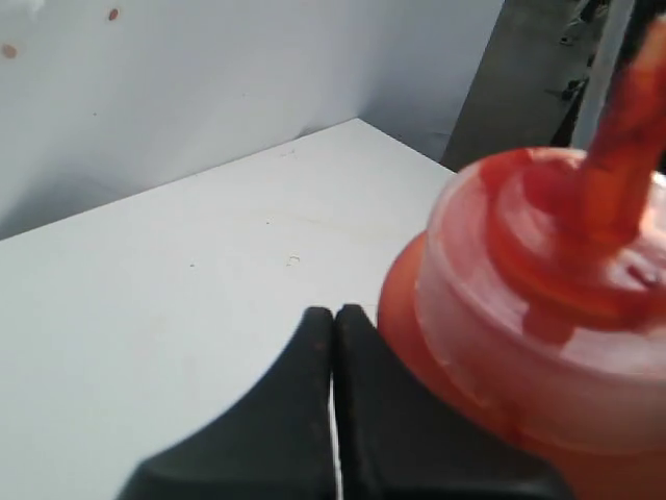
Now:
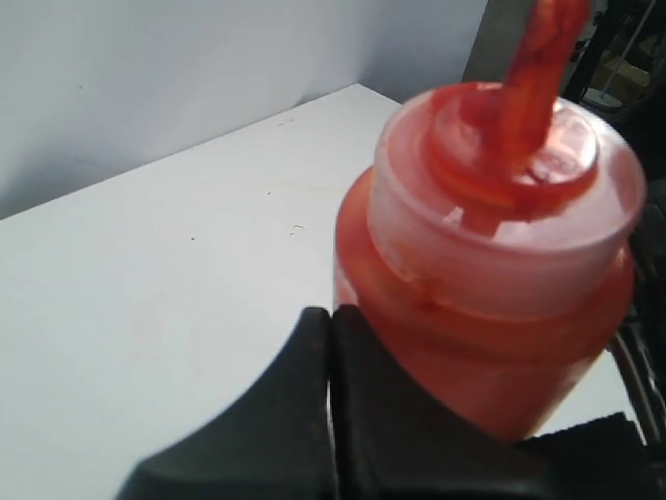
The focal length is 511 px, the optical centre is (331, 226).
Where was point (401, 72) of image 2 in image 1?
[399, 109]
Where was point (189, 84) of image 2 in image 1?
[198, 115]
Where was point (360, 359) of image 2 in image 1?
on the gripper
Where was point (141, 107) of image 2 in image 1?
[150, 135]
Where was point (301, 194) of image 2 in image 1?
[298, 226]
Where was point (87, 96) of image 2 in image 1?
[102, 123]
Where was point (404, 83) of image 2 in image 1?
[401, 121]
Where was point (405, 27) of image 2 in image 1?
[406, 68]
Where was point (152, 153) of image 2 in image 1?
[157, 178]
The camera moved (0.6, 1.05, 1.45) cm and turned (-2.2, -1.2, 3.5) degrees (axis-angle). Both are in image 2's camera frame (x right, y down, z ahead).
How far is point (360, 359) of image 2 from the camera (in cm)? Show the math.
In image 1: it moves with the camera, so can't triangulate
Estimated depth ≈ 9.3 cm
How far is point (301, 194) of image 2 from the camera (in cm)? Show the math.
In image 1: (298, 226)
Lens distortion: small
Without the rotation = (298, 226) rotated by (2.2, 1.2, -3.5) degrees = (308, 208)
Parallax in y = 208 - 194 = 14 px
Pixels from centre = 208 - 226 = -18 px
Depth = (focal length * move down - pixels from centre * move ahead) / parallax = (511 * 1.05 - (-18) * 1.45) / 14 = (536.55 - (-26.1)) / 14 = 562.65 / 14 = 40.2 cm
